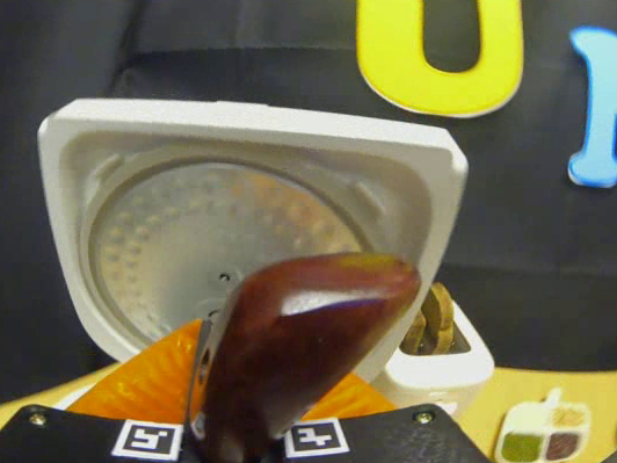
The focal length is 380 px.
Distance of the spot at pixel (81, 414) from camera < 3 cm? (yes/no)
No
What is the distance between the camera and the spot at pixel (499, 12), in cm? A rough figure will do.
46
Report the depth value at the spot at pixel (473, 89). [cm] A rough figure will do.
52
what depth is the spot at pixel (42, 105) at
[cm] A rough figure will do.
58
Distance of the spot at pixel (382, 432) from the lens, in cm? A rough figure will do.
8
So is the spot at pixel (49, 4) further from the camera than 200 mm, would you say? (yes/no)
Yes
